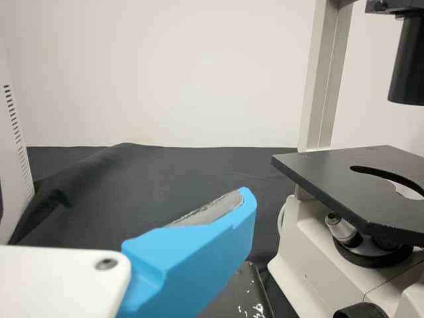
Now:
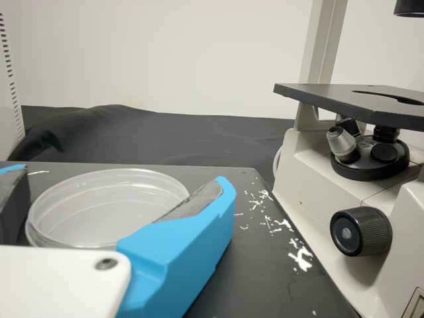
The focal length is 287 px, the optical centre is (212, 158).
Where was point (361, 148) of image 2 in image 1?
[361, 234]
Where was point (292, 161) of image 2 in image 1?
[295, 231]
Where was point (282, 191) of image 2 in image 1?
[287, 258]
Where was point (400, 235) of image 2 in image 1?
out of view
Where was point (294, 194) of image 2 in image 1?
[298, 266]
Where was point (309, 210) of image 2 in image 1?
[313, 287]
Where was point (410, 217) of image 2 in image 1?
out of view
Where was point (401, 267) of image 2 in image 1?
out of view
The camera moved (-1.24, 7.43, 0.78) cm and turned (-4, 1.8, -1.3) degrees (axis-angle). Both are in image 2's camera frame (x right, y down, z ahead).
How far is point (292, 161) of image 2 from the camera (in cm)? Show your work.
Match in image 1: (295, 231)
Lens distortion: small
With the camera's turn undone = (295, 231) rotated by (4, -1.8, 1.3) degrees = (283, 211)
Parallax in y = 211 - 161 = 50 px
Pixels from centre = 211 - 158 = 53 px
Depth = (focal length × move down - pixels from centre × move ahead) / parallax = (287 × 7.43 - 53 × 0.78) / 50 = (2132.41 - 41.34) / 50 = 2091.07 / 50 = 41.8 cm
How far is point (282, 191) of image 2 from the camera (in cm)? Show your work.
Match in image 1: (287, 258)
Lens distortion: small
With the camera's turn undone = (287, 258) rotated by (4, -1.8, 1.3) degrees = (274, 237)
Parallax in y = 237 - 191 = 46 px
Pixels from centre = 237 - 158 = 79 px
Depth = (focal length × move down - pixels from centre × move ahead) / parallax = (287 × 7.43 - 79 × 0.78) / 46 = (2132.41 - 61.62) / 46 = 2070.79 / 46 = 45.0 cm
